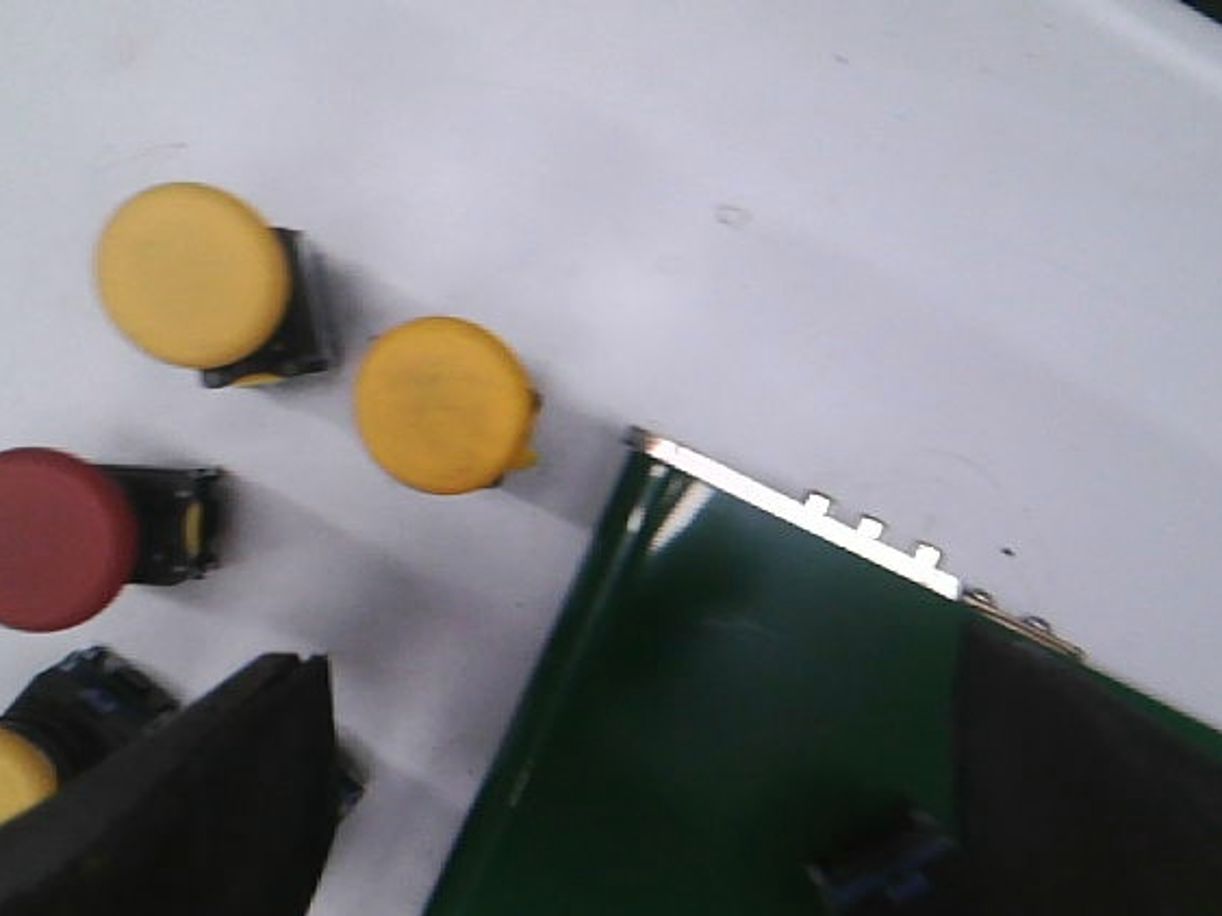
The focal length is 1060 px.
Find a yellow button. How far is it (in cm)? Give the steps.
Location: (194, 276)
Edge pixels: (152, 354), (230, 197)
Size in the image = √((230 − 152)² + (354 − 197)²) = 175 px
Real size ≈ 3.6 cm
Distance from the camera = focal length × real size / size in the image = 1060 × 3.6 / 175 = 21.8 cm
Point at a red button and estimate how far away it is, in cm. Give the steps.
Location: (40, 526)
Edge pixels: (42, 450), (42, 630)
Size in the image = 630 − 450 = 180 px
Real size ≈ 3.7 cm
Distance from the camera = focal length × real size / size in the image = 1060 × 3.7 / 180 = 21.8 cm
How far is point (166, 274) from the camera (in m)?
0.221
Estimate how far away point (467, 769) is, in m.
0.302
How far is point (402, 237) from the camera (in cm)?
29.7
